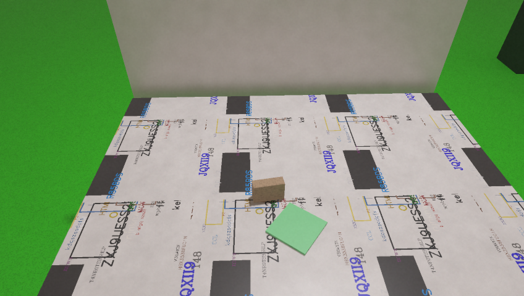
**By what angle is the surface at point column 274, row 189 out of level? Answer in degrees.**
90°

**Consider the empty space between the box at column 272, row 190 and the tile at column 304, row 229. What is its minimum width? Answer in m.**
0.020 m

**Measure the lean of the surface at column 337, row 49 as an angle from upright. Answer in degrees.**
0°

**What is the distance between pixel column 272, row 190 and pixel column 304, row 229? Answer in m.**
0.117 m

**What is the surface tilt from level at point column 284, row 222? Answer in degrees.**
0°

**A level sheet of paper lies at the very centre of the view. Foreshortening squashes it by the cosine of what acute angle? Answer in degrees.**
50°

